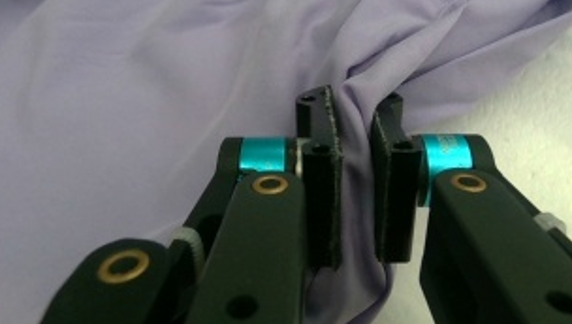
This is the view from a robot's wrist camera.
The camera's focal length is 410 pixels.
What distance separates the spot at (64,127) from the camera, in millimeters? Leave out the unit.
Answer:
130
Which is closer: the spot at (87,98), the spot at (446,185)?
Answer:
spot at (446,185)
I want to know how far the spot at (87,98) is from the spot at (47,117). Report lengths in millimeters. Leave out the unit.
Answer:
13
